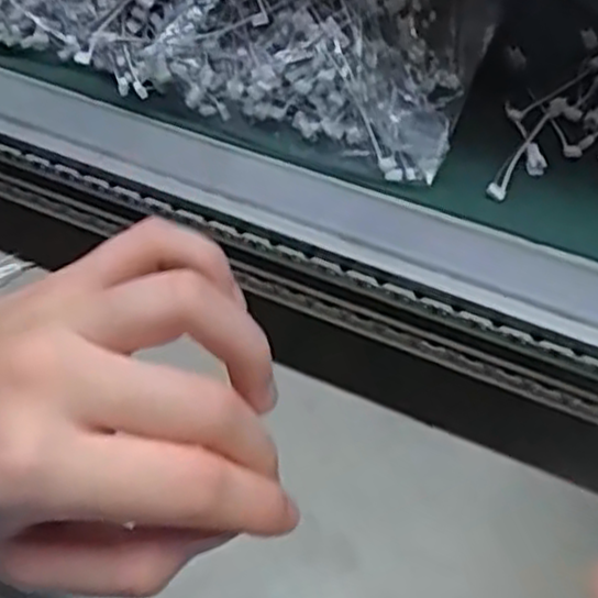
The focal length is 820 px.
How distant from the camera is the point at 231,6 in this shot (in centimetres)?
45.4

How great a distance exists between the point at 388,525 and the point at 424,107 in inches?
8.91

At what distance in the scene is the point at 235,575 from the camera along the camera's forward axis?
422 mm

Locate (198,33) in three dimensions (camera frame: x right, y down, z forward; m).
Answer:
(-0.058, -0.153, 0.458)

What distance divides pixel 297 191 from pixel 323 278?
5.1cm

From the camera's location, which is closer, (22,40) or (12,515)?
(12,515)

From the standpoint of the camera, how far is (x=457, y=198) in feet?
1.460

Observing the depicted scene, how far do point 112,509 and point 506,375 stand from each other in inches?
10.21

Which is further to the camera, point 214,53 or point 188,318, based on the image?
point 214,53

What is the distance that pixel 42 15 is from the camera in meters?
0.493

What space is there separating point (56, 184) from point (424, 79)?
217 millimetres

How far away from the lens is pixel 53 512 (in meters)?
0.207

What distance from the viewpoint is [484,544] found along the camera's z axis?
17.54 inches

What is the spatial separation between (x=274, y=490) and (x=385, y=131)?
258 millimetres

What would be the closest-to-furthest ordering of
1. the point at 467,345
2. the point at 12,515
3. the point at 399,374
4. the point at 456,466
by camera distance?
the point at 12,515 < the point at 467,345 < the point at 456,466 < the point at 399,374

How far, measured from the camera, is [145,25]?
0.494m

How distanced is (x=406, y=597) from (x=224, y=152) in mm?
249

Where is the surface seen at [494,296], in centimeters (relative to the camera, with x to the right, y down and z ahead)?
(9.5, -0.2, 40.6)

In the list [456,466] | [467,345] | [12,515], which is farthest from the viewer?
[456,466]

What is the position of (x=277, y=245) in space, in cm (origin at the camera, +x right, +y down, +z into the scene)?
(-1.1, -2.8, 42.3)

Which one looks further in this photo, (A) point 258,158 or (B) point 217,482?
(A) point 258,158

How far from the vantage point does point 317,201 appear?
0.437 m

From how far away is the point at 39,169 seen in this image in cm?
45.6
